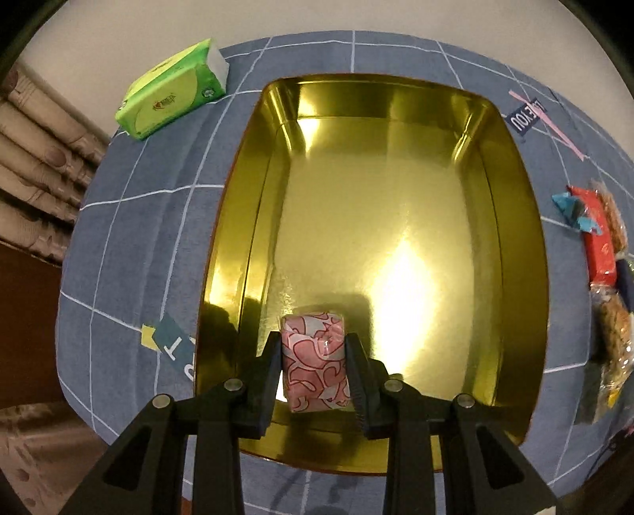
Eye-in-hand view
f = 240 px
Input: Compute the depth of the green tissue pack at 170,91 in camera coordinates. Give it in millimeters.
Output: 174 mm
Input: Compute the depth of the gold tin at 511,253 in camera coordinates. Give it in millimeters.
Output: 120 mm
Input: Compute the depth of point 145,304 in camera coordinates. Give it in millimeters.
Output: 165 mm
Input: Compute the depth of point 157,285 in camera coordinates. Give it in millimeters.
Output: 166 mm
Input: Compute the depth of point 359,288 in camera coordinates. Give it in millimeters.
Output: 146 mm
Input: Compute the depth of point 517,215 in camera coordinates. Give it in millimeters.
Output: 110 mm
